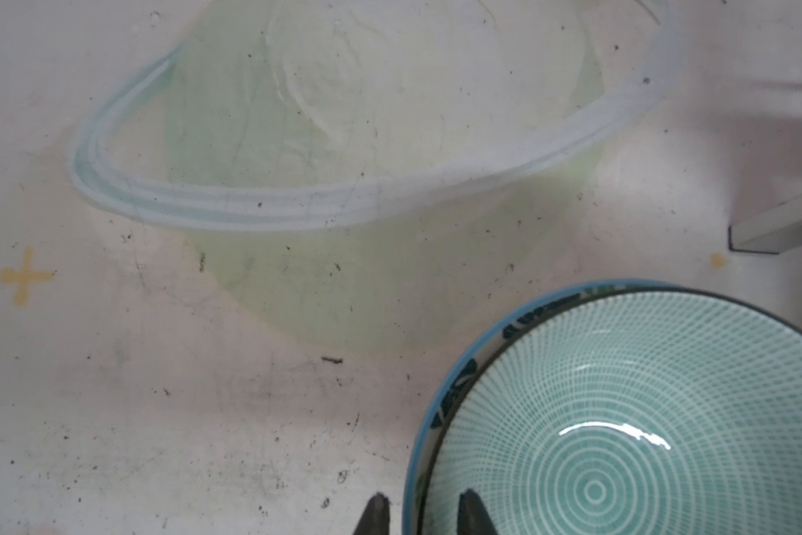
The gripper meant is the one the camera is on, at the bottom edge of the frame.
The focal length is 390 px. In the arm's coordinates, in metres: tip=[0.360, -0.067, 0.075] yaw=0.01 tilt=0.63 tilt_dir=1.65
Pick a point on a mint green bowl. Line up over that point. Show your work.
Mint green bowl: pixel (667, 491)
Spot straight below the gripper: (421, 523)
Offset right in the picture ≈ 0.075 m
Offset up in the picture ≈ -0.002 m
Picture right, in the arm's axes = (cos(yaw), sin(yaw)) = (cos(0.01), sin(0.01)) = (1.000, 0.010)
Picture up, in the arm's axes = (-sin(yaw), cos(yaw)) = (-0.010, 1.000)
Move = offset right × picture right + offset up × picture up = 0.075 × (1.000, 0.010) + (-0.002) × (-0.010, 1.000) = (0.075, -0.001) m
Target = tip + move = (0.360, -0.067) + (0.075, -0.001) = (0.435, -0.068) m
Distance to move = √(0.075² + (-0.001)²) = 0.075 m
Lined up to begin with (within 0.02 m)? 0.075 ≥ 0.02, so no
